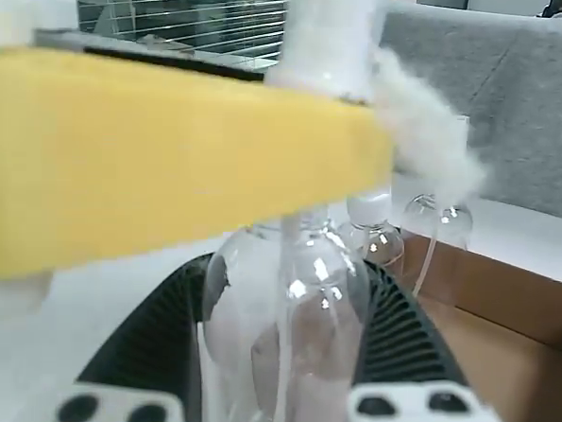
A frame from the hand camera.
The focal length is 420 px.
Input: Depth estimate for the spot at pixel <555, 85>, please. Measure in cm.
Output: 35.7 cm.
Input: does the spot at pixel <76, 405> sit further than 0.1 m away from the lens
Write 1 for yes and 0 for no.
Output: 0
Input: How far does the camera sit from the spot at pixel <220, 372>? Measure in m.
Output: 0.111 m.
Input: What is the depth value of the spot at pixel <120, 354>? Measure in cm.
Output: 8.7 cm.
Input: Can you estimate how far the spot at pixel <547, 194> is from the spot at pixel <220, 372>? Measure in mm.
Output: 398 mm.
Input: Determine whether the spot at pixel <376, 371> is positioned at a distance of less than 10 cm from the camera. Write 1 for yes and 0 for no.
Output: 1
